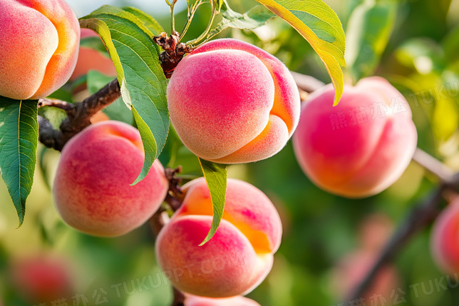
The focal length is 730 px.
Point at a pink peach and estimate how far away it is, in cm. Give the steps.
Pixel: (233, 102)
Endpoints: (170, 79), (296, 125)
Span in the image = √((296 − 170)² + (125 − 79)²) = 134 px
Actual span ≈ 7.3 cm
Depth = focal length × actual span / span in the image = 730 × 7.3 / 134 = 39.8 cm
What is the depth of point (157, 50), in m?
0.416
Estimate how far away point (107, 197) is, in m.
0.473
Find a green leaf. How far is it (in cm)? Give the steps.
Pixel: (135, 74)
Endpoints: (112, 7), (161, 151)
Span in the image = √((161 − 112)² + (151 − 7)²) = 152 px
Actual span ≈ 8.3 cm
Depth = focal length × actual span / span in the image = 730 × 8.3 / 152 = 39.9 cm
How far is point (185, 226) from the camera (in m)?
0.481
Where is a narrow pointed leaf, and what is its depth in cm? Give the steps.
Pixel: (215, 191)
Endpoints: (212, 237), (214, 162)
Span in the image = √((214 − 212)² + (237 − 162)²) = 75 px
Actual span ≈ 4.4 cm
Depth = focal length × actual span / span in the image = 730 × 4.4 / 75 = 42.8 cm
